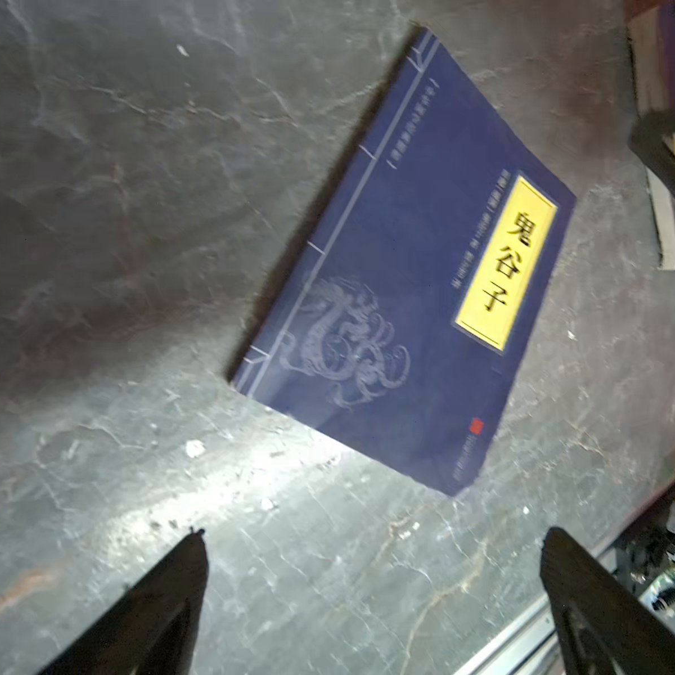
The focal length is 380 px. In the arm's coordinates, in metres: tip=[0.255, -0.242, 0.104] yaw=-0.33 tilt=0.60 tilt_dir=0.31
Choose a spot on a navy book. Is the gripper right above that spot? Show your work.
Navy book: pixel (388, 347)
Spot straight below the gripper: (269, 427)
Offset right in the picture ≈ 0.057 m
Offset up in the picture ≈ 0.033 m
Picture right, in the arm's axes = (cos(yaw), sin(yaw)) = (cos(-0.33), sin(-0.33)) = (0.946, -0.324)
Picture up, in the arm's axes = (-sin(yaw), cos(yaw)) = (0.324, 0.946)
Move = offset right × picture right + offset up × picture up = 0.057 × (0.946, -0.324) + 0.033 × (0.324, 0.946) = (0.065, 0.013) m
New position = tip + move = (0.255, -0.242) + (0.065, 0.013) = (0.320, -0.229) m
Length of the move = √(0.065² + 0.013²) = 0.066 m
Lined up (within 0.02 m)? 0.066 ≥ 0.02, so no
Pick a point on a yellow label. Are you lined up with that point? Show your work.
Yellow label: pixel (486, 317)
Spot straight below the gripper: (269, 427)
Offset right in the picture ≈ 0.116 m
Offset up in the picture ≈ 0.046 m
Picture right, in the arm's axes = (cos(yaw), sin(yaw)) = (cos(-0.33), sin(-0.33)) = (0.946, -0.324)
Picture up, in the arm's axes = (-sin(yaw), cos(yaw)) = (0.324, 0.946)
Move = offset right × picture right + offset up × picture up = 0.116 × (0.946, -0.324) + 0.046 × (0.324, 0.946) = (0.125, 0.006) m
New position = tip + move = (0.255, -0.242) + (0.125, 0.006) = (0.380, -0.236) m
Length of the move = √(0.125² + 0.006²) = 0.125 m
Lined up (within 0.02 m)? 0.125 ≥ 0.02, so no
